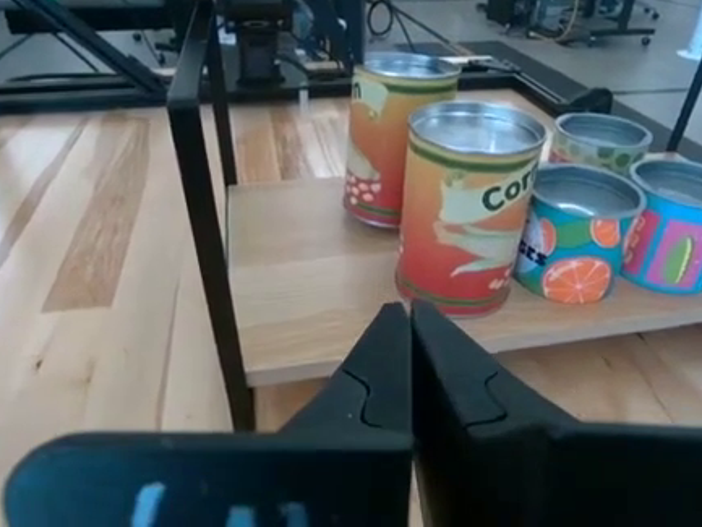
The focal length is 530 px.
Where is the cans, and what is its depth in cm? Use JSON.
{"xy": [472, 203], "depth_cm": 25.3}
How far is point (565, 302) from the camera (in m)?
0.306
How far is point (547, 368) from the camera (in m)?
0.321
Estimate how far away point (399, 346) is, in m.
0.082
